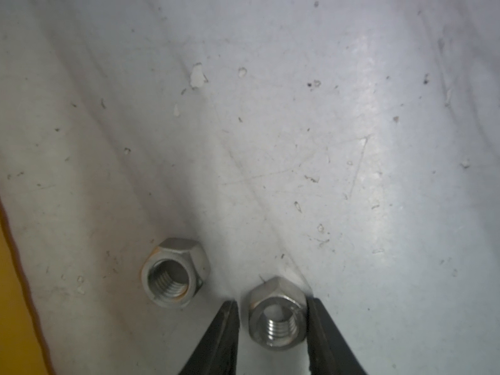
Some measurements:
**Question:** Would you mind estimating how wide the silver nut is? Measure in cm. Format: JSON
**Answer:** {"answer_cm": 2.4}

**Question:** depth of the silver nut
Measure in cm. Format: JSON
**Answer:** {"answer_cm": 8.9}

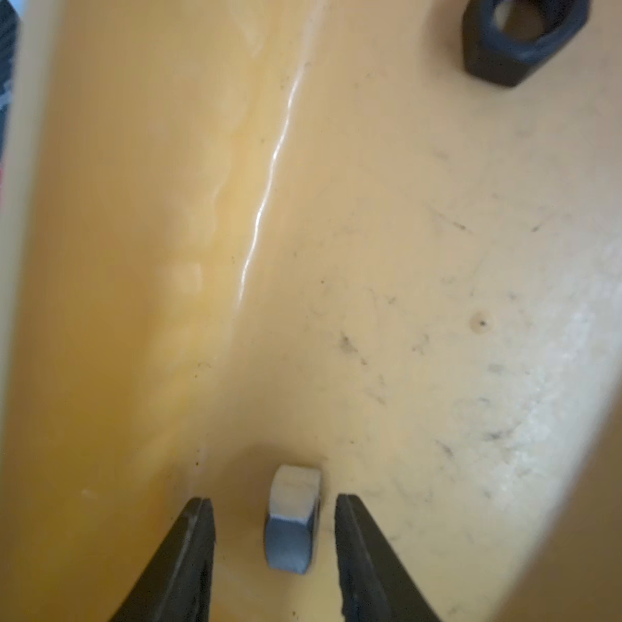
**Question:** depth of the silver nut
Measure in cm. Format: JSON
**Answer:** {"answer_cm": 9.3}

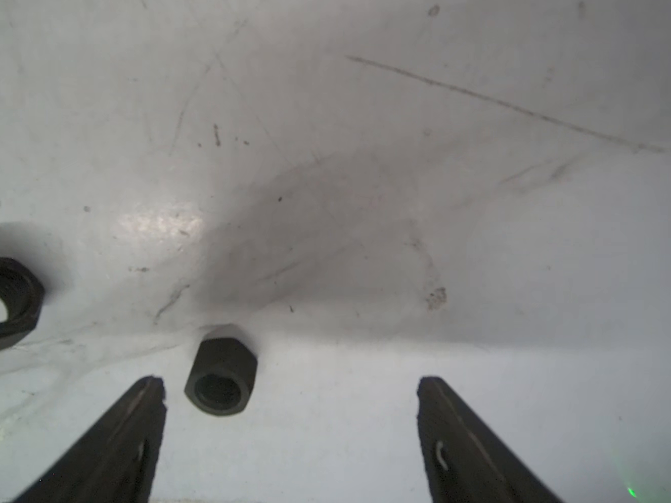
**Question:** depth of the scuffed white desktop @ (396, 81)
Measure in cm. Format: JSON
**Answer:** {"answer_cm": 8.3}

